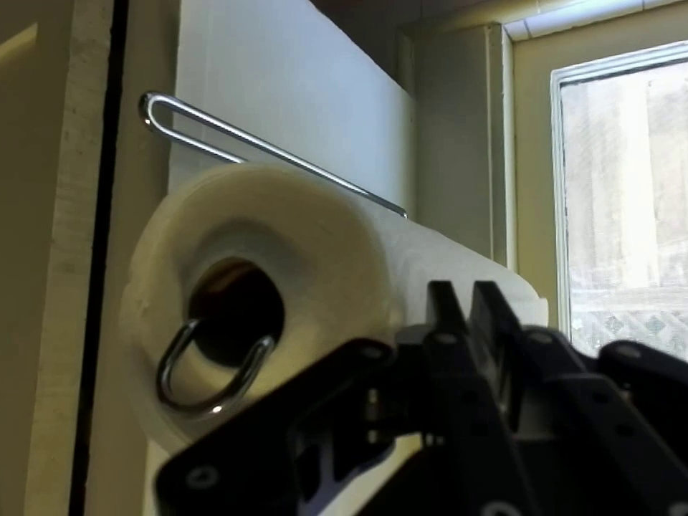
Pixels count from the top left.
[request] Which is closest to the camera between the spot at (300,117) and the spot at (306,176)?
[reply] spot at (306,176)
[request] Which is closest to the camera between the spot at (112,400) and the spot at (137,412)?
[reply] spot at (137,412)
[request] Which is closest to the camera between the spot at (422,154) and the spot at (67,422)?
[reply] spot at (67,422)
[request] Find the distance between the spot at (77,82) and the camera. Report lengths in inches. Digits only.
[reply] 11.5
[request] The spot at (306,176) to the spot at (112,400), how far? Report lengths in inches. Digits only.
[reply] 6.6
